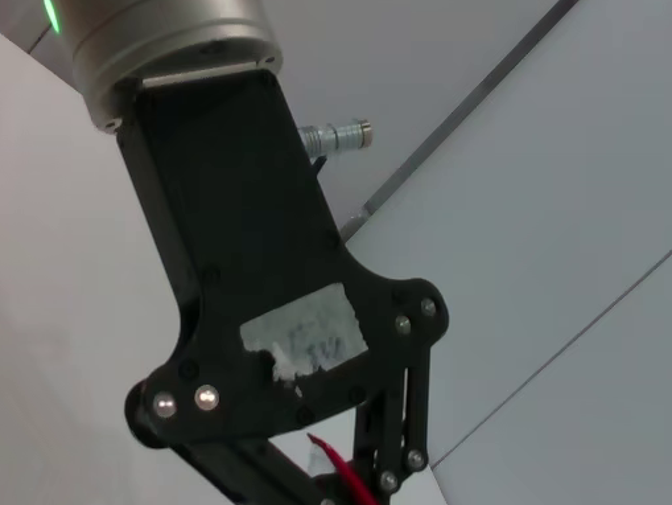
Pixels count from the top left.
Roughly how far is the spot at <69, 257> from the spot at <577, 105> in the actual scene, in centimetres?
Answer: 52.0
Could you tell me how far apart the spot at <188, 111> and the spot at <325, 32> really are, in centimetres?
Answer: 67.8
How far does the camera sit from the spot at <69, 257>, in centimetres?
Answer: 41.6
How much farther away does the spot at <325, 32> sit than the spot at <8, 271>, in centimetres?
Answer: 43.5
